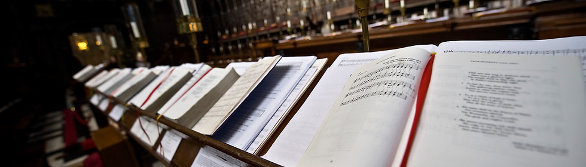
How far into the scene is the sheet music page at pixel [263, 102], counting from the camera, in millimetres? 681
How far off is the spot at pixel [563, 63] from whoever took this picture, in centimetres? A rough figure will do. 40
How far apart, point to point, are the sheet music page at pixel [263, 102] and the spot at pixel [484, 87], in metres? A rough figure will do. 0.42
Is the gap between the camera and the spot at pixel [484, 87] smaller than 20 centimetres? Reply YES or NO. NO
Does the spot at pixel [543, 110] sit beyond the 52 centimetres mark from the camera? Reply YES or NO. NO
